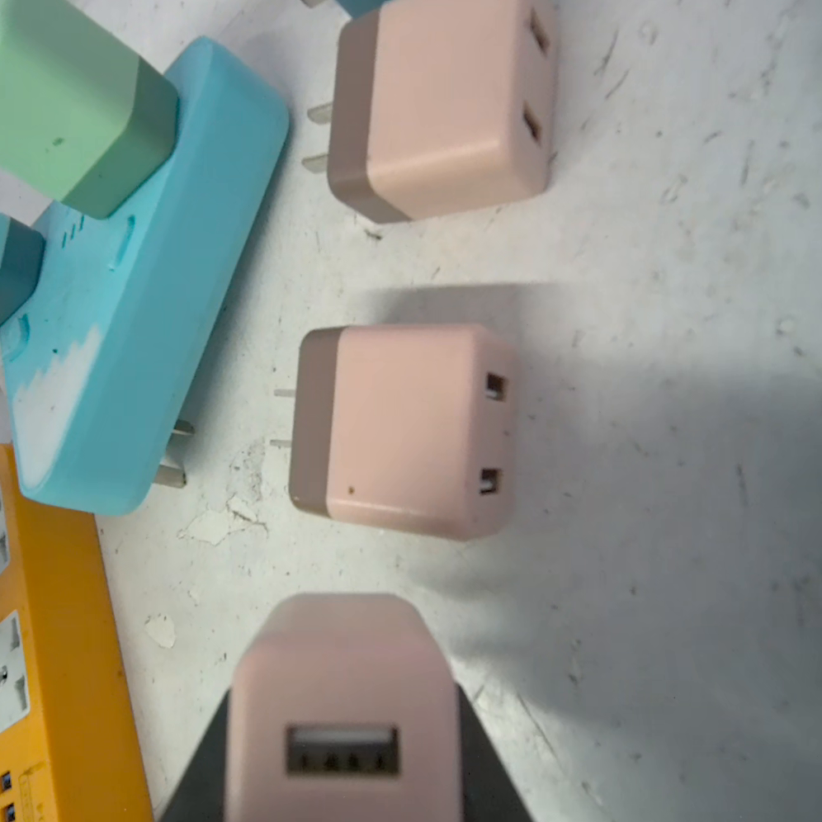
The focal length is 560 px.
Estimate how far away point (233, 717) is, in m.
0.061
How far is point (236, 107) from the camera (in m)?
0.159
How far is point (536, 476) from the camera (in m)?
0.121
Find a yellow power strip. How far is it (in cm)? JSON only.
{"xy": [70, 796], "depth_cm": 17.8}
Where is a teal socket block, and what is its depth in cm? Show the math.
Pixel: (59, 105)
Edges: (17, 177), (107, 31)
Span in pixels = √((107 - 17)² + (177 - 31)²) = 172 px
Actual span ≈ 4.3 cm
Distance = focal length × actual span / span in pixels = 560 × 4.3 / 172 = 14.0 cm
